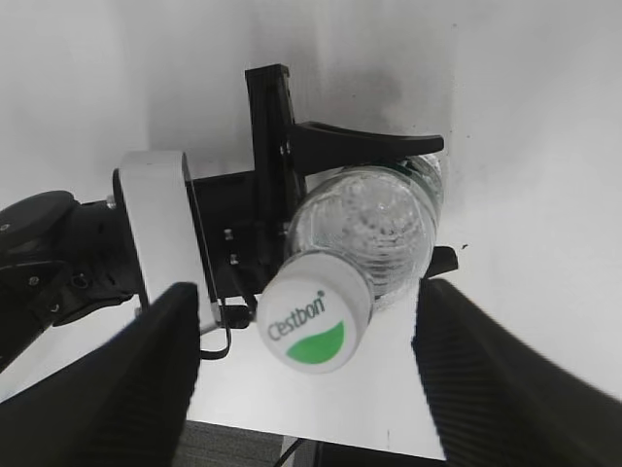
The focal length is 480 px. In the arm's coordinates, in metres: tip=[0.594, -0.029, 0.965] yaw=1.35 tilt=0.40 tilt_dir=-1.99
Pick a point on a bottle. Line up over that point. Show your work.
Bottle: pixel (362, 235)
Going straight down, the gripper lands at: (324, 293)
Offset right in the image: about -0.004 m
Offset up in the image: about -0.005 m, after correcting for the viewing angle (in raw pixels, the point is above the landing spot)
Image right, in the arm's axes = (cos(yaw), sin(yaw)) = (cos(1.35), sin(1.35)) = (0.219, 0.976)
Image up, in the arm's axes = (-sin(yaw), cos(yaw)) = (-0.976, 0.219)
Move = offset right * image right + offset up * image up = -0.004 * (0.219, 0.976) + (-0.005) * (-0.976, 0.219) = (0.004, -0.005) m
Target = tip + move = (0.594, -0.029) + (0.004, -0.005) = (0.598, -0.034) m
Length of the move = sqrt(0.004^2 + (-0.005)^2) = 0.006 m
Lined up before the move (within 0.02 m)? 0.006 < 0.02, so yes
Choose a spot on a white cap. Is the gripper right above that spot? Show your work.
White cap: pixel (314, 310)
Going straight down, the gripper lands at: (324, 293)
Offset right in the image: about -0.003 m
Offset up in the image: about -0.006 m
Image right, in the arm's axes = (cos(yaw), sin(yaw)) = (cos(1.35), sin(1.35)) = (0.219, 0.976)
Image up, in the arm's axes = (-sin(yaw), cos(yaw)) = (-0.976, 0.219)
Move = offset right * image right + offset up * image up = -0.003 * (0.219, 0.976) + (-0.006) * (-0.976, 0.219) = (0.005, -0.004) m
Target = tip + move = (0.594, -0.029) + (0.005, -0.004) = (0.599, -0.033) m
Length of the move = sqrt(0.005^2 + (-0.004)^2) = 0.006 m
Lined up (within 0.02 m)? 0.006 < 0.02, so yes
